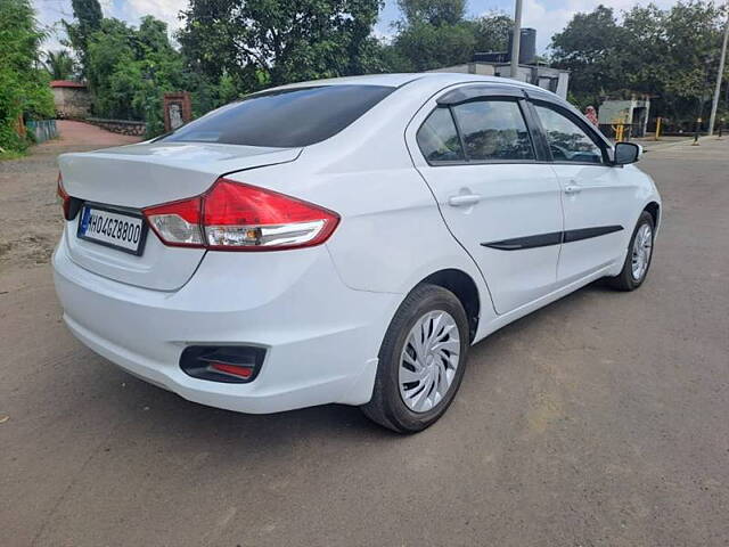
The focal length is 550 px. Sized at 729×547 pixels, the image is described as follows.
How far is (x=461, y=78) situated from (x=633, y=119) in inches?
1276

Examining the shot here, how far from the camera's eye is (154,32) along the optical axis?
33094mm

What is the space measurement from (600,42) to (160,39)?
1180 inches

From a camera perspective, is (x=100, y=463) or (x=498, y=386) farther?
(x=498, y=386)

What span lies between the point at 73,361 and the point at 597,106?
135 feet

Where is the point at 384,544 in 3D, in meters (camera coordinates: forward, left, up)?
(1.96, -0.07, -0.97)

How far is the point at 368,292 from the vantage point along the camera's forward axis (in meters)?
2.16

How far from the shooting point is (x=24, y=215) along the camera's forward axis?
26.5 ft

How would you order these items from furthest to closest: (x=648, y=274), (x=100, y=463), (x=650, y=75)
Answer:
1. (x=650, y=75)
2. (x=648, y=274)
3. (x=100, y=463)

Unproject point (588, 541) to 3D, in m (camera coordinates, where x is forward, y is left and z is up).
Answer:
(1.96, -0.80, -0.96)

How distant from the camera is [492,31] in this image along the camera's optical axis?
40.8 meters

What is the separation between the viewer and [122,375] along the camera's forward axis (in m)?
3.18

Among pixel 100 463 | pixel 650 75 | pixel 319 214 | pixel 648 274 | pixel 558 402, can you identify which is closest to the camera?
pixel 319 214

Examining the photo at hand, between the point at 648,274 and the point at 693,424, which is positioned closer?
the point at 693,424

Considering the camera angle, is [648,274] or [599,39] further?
[599,39]

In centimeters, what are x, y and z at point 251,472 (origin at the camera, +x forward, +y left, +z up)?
(235, 49, -86)

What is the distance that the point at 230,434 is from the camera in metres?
2.62

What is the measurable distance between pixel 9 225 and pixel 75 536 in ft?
22.3

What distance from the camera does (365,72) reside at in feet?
63.7

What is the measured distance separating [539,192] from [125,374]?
2.62m

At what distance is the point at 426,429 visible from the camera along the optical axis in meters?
2.64

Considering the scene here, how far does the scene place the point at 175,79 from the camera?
26.8m

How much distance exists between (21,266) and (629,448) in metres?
5.66
